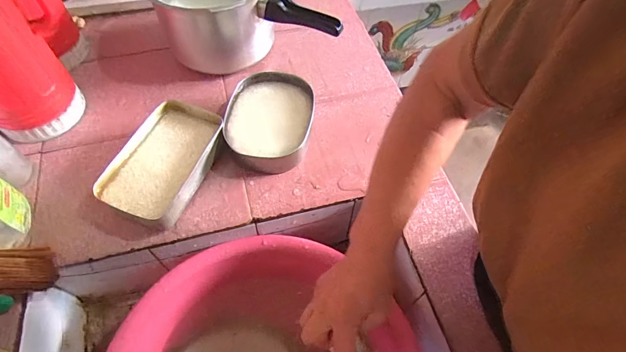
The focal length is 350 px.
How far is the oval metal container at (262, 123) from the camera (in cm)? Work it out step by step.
Edge pixels: (268, 71), (268, 174)
Actual span ≈ 16.4 cm
Span in the image = 174 − 71 = 103 px
Distance from the camera = focal length × actual span / span in the image = 350 × 16.4 / 103 = 55.7 cm
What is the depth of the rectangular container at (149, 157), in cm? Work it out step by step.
Edge pixels: (199, 107), (126, 215)
Actual span ≈ 19.4 cm
Span in the image = √((199 − 126)² + (215 − 107)²) = 130 px
Distance from the camera = focal length × actual span / span in the image = 350 × 19.4 / 130 = 52.2 cm
